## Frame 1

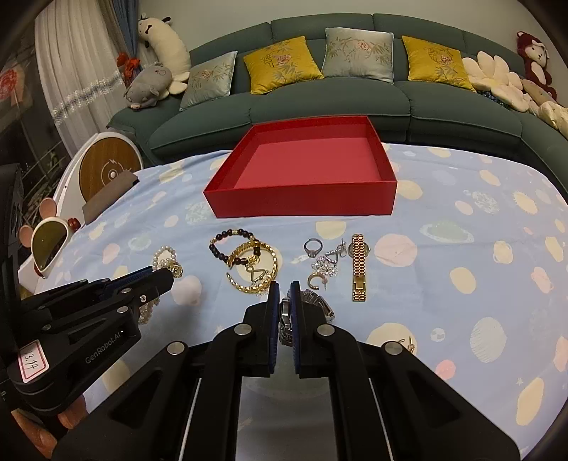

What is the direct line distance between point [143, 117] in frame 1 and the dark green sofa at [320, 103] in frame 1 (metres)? 1.085 metres.
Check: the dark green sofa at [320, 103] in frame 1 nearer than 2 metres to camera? Yes.
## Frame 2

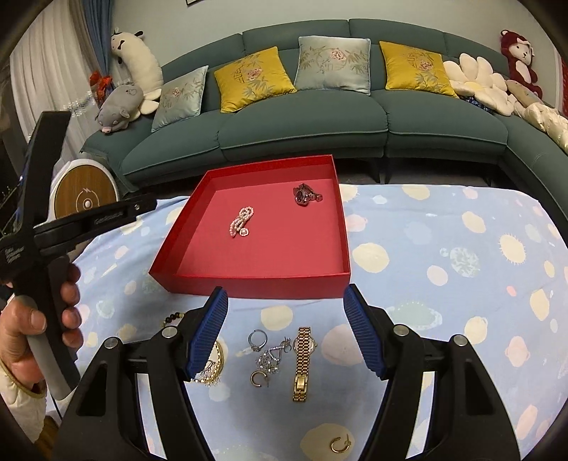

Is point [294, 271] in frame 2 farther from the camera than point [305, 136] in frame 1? No.
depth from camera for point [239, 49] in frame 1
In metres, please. 1.148 metres.
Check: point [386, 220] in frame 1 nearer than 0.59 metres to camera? Yes.
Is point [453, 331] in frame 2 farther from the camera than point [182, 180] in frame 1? No.
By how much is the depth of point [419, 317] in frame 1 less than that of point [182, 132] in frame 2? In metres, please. 0.790 metres.
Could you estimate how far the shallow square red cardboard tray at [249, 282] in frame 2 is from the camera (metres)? 0.213 metres.
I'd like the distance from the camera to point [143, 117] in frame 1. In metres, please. 1.032 metres.
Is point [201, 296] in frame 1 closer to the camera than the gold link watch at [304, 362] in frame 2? No.
